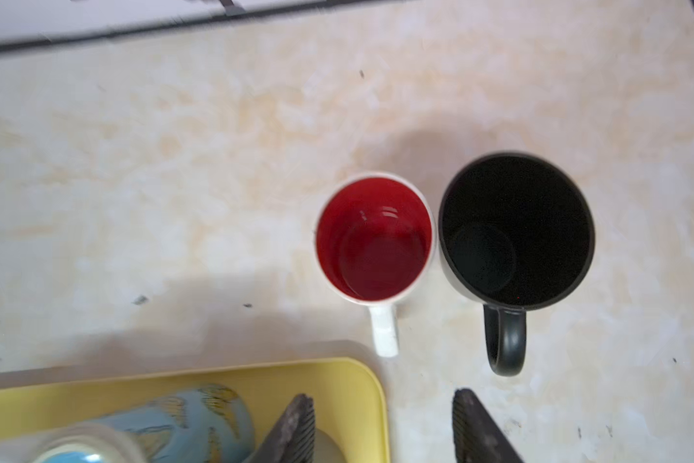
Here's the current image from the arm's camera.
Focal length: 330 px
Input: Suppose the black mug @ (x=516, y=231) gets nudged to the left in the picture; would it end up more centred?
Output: yes
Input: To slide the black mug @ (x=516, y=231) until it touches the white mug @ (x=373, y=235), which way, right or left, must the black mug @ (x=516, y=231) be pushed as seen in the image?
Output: left
